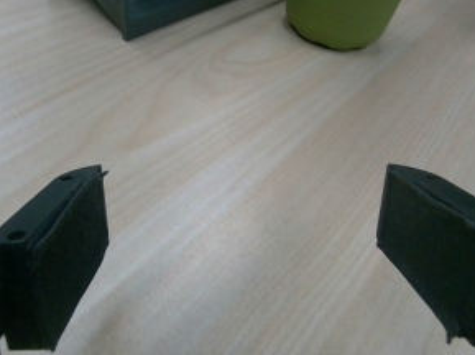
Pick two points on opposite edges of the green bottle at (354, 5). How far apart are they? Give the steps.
Actual size ≈ 6.7 cm
Edge pixels: (286, 5), (396, 5)
Apparent size = 396 - 286 = 110 px
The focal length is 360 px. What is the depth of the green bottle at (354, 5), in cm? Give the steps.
Depth = focal length * actual size / apparent size = 360 * 6.7 / 110 = 21.9 cm
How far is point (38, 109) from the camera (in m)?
0.171
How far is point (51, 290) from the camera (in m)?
0.067
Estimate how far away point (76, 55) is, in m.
0.201
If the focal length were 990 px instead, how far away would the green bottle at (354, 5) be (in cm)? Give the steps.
Depth = focal length * actual size / apparent size = 990 * 6.7 / 110 = 60.3 cm
